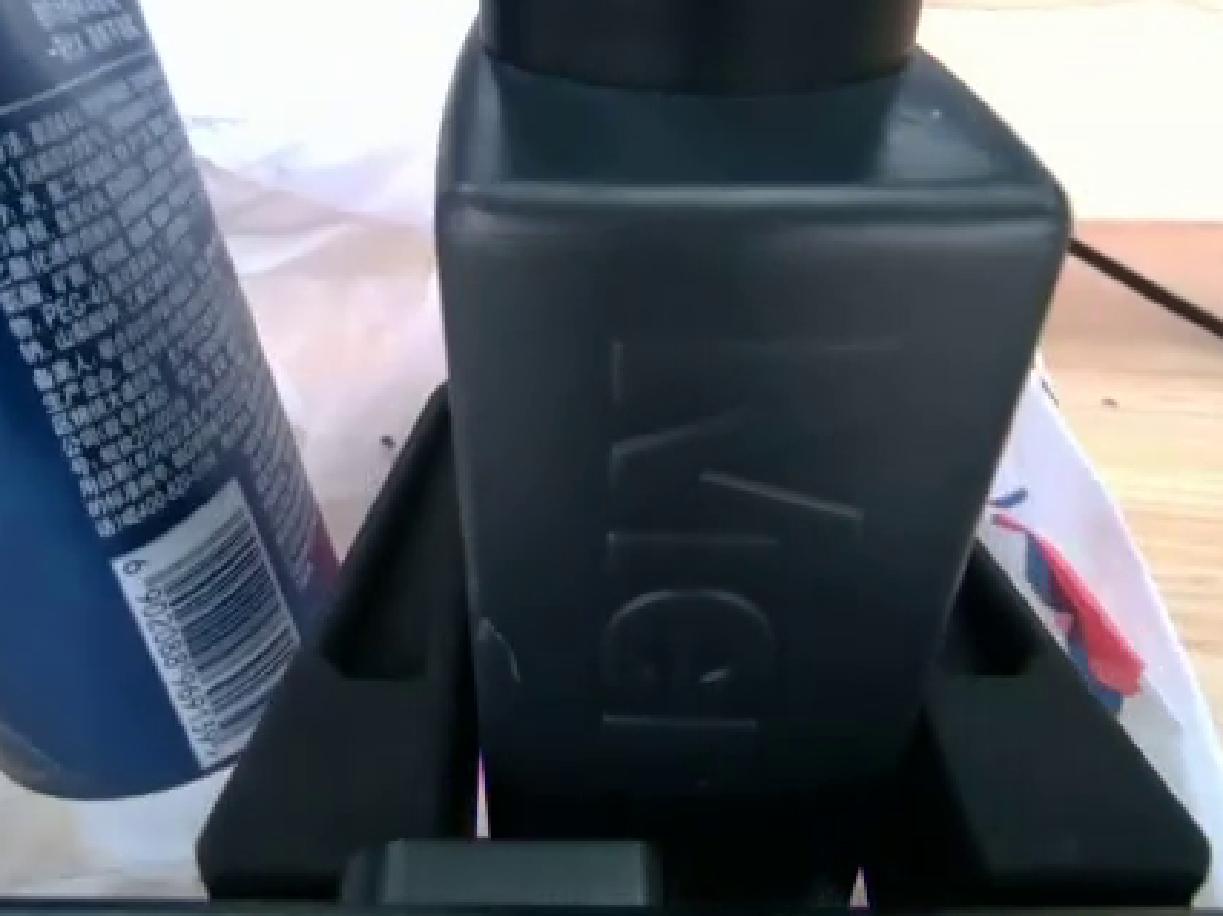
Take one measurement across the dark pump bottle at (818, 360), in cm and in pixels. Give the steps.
Actual size ≈ 3.5 cm
Opposite edges: (452, 360), (1029, 360)
Size in the image = 1029 - 452 = 577 px
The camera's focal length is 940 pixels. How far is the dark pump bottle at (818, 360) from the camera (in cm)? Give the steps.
Distance = focal length · actual size / size in the image = 940 · 3.5 / 577 = 5.7 cm
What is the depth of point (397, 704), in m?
0.08
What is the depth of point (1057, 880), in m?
0.07
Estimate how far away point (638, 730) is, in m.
0.07
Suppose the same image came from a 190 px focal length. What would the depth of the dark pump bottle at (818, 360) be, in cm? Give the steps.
Distance = focal length · actual size / size in the image = 190 · 3.5 / 577 = 1.2 cm
